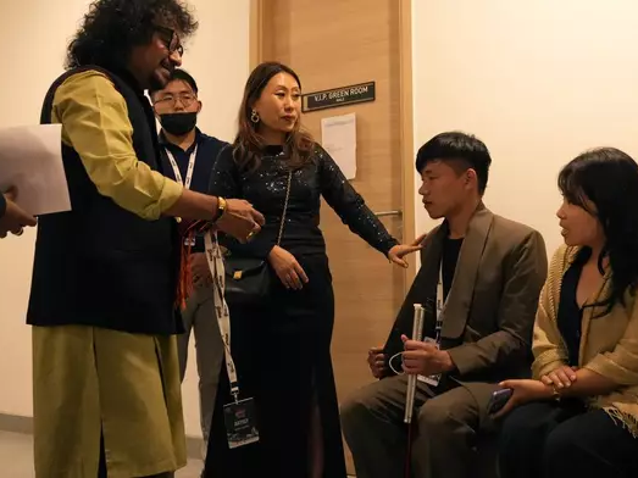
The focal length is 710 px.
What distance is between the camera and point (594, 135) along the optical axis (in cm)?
249

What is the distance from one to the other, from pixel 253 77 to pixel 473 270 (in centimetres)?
96

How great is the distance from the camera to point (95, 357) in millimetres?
1446

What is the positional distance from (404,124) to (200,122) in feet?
3.70

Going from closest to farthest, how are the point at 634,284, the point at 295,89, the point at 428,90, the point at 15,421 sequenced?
the point at 634,284, the point at 295,89, the point at 428,90, the point at 15,421

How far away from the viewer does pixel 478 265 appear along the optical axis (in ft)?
6.89

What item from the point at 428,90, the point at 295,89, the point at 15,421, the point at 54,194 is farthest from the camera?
the point at 15,421

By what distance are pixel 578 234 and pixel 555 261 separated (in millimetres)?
131

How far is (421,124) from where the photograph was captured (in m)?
2.87

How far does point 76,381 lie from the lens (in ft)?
4.73

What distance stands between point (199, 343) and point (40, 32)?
2.34 meters

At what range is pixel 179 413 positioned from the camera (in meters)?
1.59

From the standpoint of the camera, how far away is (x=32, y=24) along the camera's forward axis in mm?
4097

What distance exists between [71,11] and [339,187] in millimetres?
2390

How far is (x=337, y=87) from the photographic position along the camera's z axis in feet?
10.4

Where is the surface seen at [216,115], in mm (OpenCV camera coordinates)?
(-499, -604, 3481)

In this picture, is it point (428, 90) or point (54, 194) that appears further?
point (428, 90)

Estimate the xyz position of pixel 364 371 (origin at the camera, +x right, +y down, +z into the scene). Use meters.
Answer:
(0.19, 0.56, 3.01)

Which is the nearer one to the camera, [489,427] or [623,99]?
[489,427]

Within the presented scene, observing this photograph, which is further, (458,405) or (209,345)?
(209,345)

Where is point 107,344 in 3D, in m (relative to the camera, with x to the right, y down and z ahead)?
(-0.43, 0.21, 1.45)

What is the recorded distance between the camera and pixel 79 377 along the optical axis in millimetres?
1442

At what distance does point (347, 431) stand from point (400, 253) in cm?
57
